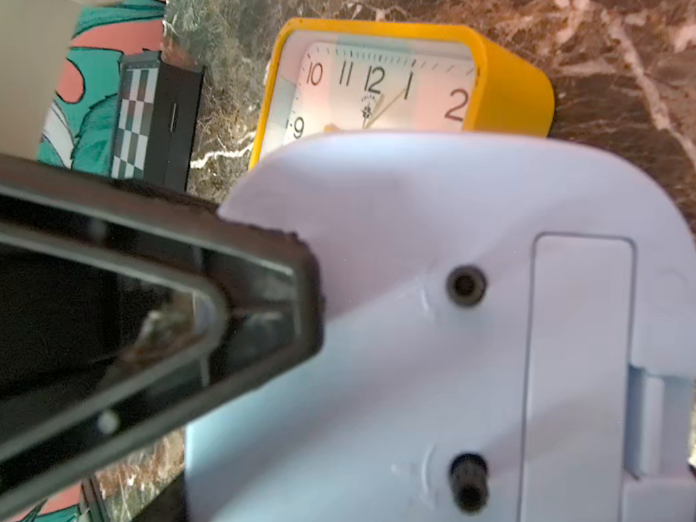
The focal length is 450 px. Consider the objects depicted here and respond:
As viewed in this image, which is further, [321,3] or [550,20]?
[321,3]

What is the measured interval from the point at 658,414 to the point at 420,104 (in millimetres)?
132

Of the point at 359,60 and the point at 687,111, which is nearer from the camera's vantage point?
the point at 687,111

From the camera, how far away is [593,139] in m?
0.141

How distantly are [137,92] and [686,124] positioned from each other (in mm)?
460

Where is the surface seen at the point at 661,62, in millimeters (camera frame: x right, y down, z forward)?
(98, -58, 123)

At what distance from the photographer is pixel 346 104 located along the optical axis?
0.206 metres

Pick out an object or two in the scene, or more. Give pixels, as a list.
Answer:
- lavender alarm (405, 380)

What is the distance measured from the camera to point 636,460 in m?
0.065

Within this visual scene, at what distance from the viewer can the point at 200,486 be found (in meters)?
0.082

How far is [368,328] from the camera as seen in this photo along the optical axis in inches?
2.88

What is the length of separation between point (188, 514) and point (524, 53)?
0.549 ft

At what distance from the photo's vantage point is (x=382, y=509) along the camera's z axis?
7.5 cm

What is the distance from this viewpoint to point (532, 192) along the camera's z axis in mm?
66

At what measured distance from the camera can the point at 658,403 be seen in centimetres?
6.3

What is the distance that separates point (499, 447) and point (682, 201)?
0.327 feet

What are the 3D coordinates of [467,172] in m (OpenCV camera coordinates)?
(0.019, -0.013, 0.068)

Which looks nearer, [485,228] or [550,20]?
[485,228]
